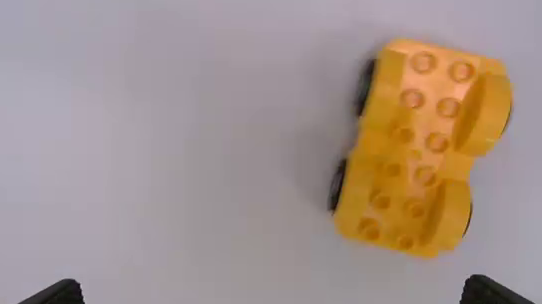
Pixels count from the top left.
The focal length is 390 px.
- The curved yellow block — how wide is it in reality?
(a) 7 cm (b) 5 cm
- (b)
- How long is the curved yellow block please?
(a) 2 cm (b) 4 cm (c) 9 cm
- (c)
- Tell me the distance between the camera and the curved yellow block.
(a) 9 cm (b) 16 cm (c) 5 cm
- (b)
